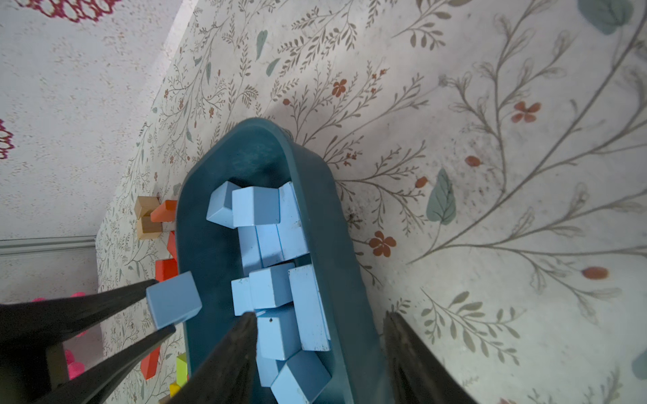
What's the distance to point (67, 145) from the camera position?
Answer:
about 49.4 cm
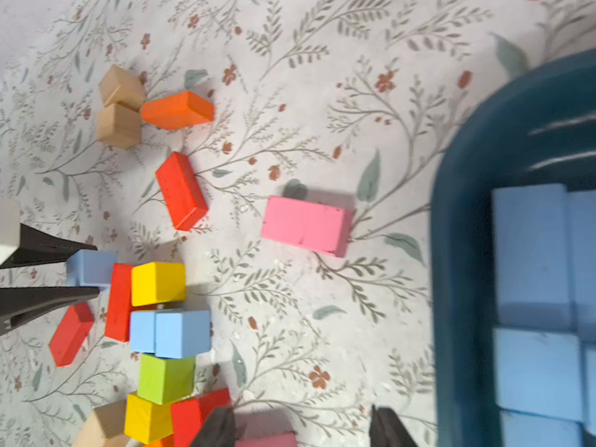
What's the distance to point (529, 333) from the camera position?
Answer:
about 14.3 cm
